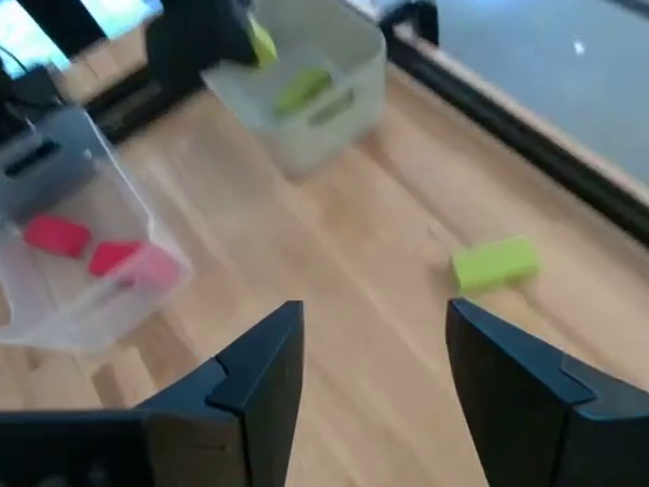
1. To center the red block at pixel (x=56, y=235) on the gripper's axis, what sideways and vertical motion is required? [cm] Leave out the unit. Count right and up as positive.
[-28.4, -8.8]
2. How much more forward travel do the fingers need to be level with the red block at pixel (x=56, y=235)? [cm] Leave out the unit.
30.6
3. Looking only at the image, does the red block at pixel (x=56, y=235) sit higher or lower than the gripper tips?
higher
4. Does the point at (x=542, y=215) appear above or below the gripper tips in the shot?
above
